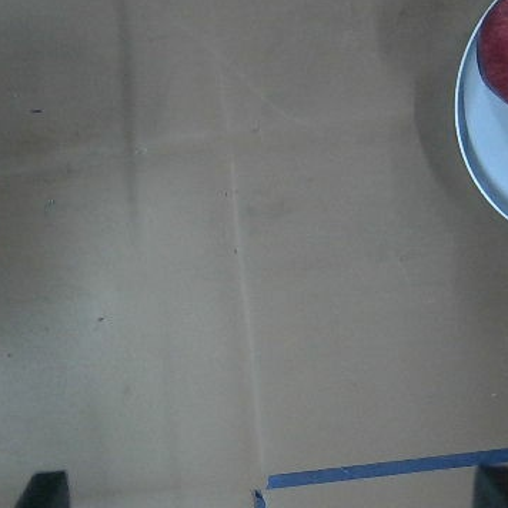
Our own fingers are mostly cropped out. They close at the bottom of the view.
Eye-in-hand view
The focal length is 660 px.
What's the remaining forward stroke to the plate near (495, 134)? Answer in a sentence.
The fingertips would draw even with the plate near (495, 134) after a forward move of 27.2cm.

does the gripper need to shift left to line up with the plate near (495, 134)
no

